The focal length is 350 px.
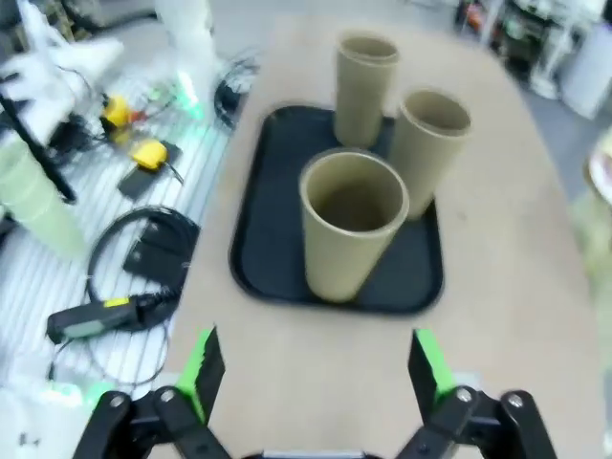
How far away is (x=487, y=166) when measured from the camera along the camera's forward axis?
529 mm

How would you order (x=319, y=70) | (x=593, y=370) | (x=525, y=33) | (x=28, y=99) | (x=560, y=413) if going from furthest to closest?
(x=525, y=33), (x=28, y=99), (x=319, y=70), (x=593, y=370), (x=560, y=413)

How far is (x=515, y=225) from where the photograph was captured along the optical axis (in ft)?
1.546

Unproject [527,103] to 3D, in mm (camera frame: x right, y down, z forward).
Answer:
(1724, -1080, 2173)

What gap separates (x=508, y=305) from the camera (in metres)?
0.403

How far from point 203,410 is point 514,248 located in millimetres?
488

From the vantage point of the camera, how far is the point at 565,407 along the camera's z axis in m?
0.327

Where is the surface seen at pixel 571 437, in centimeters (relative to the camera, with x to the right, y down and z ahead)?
(34.9, 25.9, 30.5)

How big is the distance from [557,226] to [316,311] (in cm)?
43.7

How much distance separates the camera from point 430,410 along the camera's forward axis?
9.9 cm

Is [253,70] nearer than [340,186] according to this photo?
No

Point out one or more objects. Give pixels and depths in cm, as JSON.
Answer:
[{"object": "floor", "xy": [115, 257], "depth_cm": 56.6}]

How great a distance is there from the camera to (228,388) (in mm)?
337

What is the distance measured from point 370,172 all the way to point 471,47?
0.770 metres

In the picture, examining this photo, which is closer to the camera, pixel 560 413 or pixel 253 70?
pixel 560 413

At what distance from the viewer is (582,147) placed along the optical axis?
2008mm

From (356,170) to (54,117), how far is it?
806 millimetres

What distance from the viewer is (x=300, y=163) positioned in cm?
50.0
